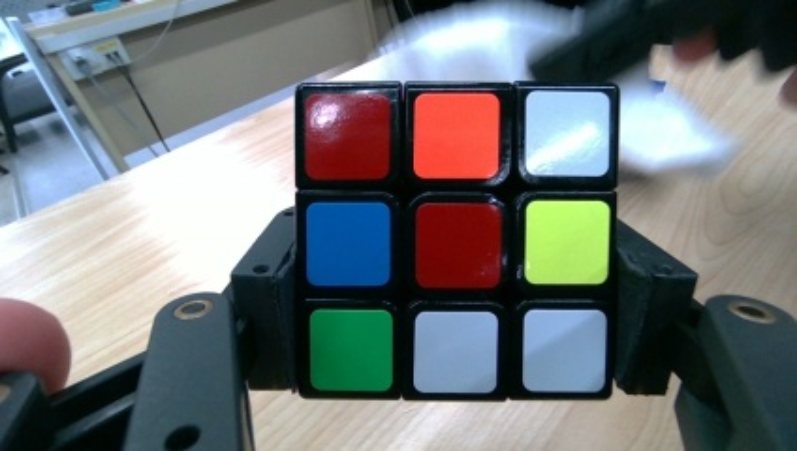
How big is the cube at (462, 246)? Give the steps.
Real span ≈ 1.7 cm
Edges: (416, 246), (502, 246)
Apparent span = 502 - 416 = 86 px
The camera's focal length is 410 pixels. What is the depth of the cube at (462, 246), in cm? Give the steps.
Depth = focal length * real span / apparent span = 410 * 1.7 / 86 = 8.1 cm
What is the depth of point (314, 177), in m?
0.082
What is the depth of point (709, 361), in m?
0.062
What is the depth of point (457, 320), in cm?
8.0
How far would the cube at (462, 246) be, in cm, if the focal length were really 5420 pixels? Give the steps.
Depth = focal length * real span / apparent span = 5420 * 1.7 / 86 = 107.1 cm
